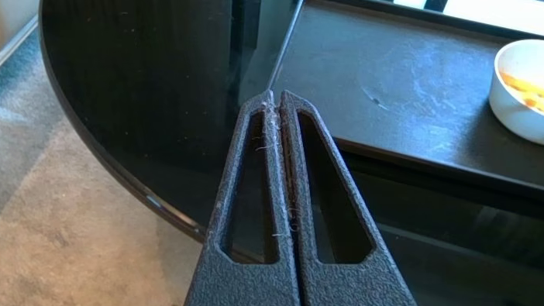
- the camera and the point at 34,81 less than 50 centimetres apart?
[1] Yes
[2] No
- [2]
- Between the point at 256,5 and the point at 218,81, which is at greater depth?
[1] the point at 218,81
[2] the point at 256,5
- [2]
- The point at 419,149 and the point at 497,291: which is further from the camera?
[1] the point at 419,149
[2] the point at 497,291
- [1]
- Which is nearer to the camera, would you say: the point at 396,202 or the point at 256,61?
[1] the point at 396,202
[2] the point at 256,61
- [1]
